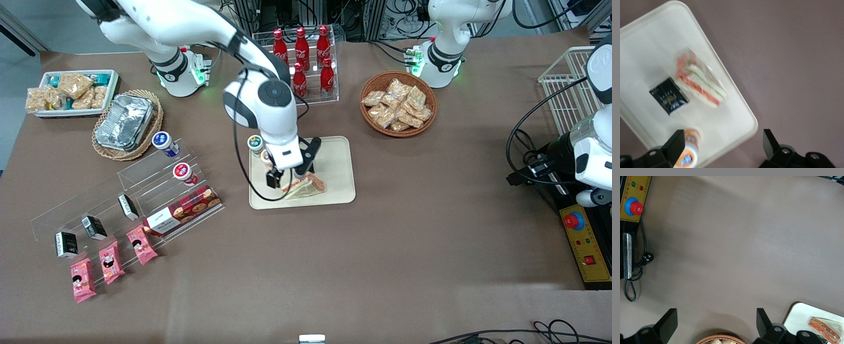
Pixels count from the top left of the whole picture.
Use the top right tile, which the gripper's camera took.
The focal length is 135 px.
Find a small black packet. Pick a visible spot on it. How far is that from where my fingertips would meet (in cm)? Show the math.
Where the fingertips would meet: pixel (725, 130), depth ≈ 15.5 cm
Small black packet: pixel (669, 96), depth ≈ 30.4 cm
Ahead = object depth - fingertip depth = 30.4 - 15.5 = 14.9 cm
Right of the fingertips ≈ -13.5 cm
Down from the fingertips ≈ -2.6 cm
Total distance = sqrt(ahead^2 + right^2 + down^2) = sqrt(14.9^2 + (-13.5)^2 + (-2.6)^2) = 20.3 cm
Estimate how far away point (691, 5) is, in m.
0.313
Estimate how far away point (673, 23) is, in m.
0.312
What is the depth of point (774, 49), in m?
0.354
